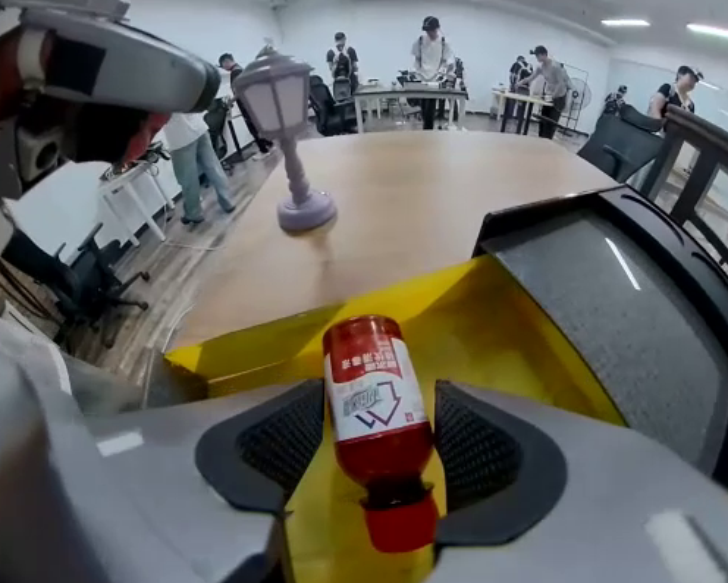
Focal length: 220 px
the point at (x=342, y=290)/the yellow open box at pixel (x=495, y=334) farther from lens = the point at (x=342, y=290)
